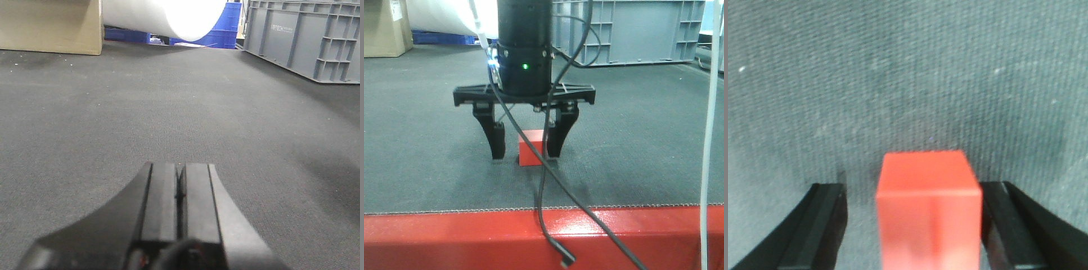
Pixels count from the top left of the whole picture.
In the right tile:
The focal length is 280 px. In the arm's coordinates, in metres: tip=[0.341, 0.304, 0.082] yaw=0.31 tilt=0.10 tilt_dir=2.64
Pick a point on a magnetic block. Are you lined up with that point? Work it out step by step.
Magnetic block: at (927, 205)
Where the gripper would land: (908, 195)
Error right in the image: about 0.008 m
Error up in the image: about 0.011 m (measured in the arm's xy plane; from this camera angle, the point appears below the landing spot)
Image right, in the arm's axes = (cos(yaw), sin(yaw)) = (cos(0.31), sin(0.31)) = (0.952, 0.305)
Image up, in the arm's axes = (-sin(yaw), cos(yaw)) = (-0.305, 0.952)
Move = error right * image right + error up * image up = 0.008 * (0.952, 0.305) + 0.011 * (-0.305, 0.952) = (0.004, 0.013) m
Goal = tip + move = (0.341, 0.304) + (0.004, 0.013) = (0.345, 0.317) m
Distance to move = sqrt(0.004^2 + 0.013^2) = 0.014 m
Lined up (within 0.02 m)? 0.014 < 0.02, so yes
